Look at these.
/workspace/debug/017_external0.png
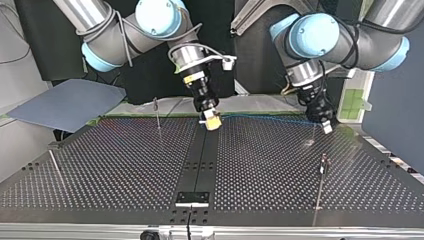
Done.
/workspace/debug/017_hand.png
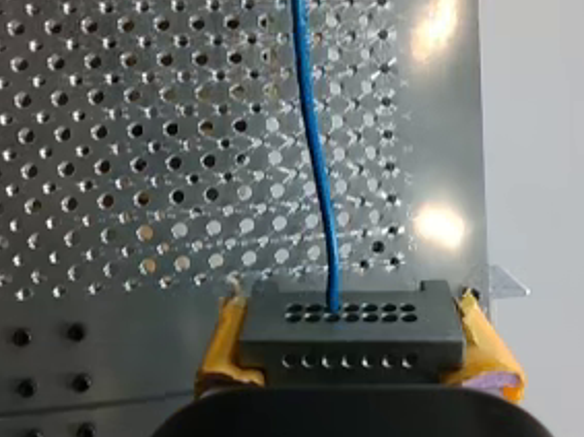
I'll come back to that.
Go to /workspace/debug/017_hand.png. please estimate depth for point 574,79 398mm
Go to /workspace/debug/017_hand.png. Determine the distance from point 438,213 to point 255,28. 159mm
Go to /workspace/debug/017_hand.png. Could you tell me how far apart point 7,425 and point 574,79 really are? 410mm
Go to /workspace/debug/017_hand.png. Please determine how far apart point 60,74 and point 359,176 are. 182mm
